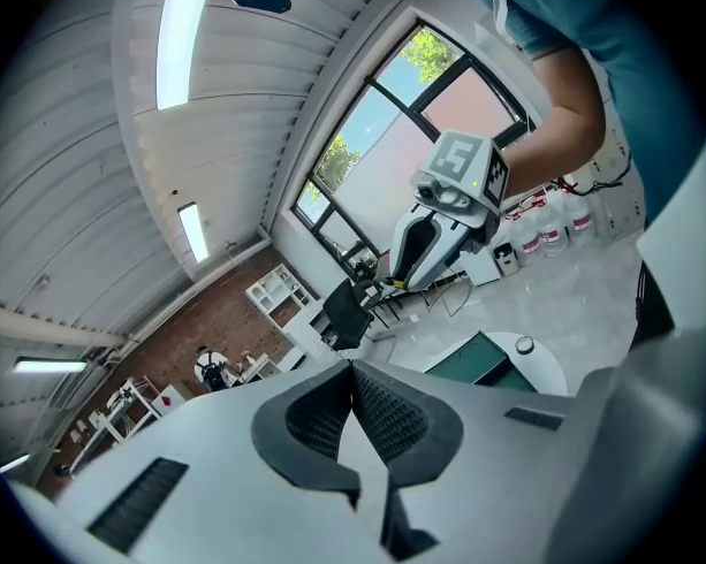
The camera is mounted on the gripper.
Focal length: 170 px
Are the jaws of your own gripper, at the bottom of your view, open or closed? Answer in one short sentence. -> My gripper is closed, with the tips of its jaws touching.
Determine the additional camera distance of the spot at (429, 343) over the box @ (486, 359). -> ~4.7 ft
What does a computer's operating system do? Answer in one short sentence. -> It manages the computer's hardware and lets other programs run on it.
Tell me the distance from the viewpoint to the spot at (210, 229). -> ~8.5 ft
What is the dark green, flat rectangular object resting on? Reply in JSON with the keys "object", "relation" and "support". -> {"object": "dark green flat rectangular object", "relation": "on", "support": "white round table"}
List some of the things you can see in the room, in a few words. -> Windows, ceiling lights, black chair, large bottles, white round table, people
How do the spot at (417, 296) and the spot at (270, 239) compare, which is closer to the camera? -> The spot at (417, 296)
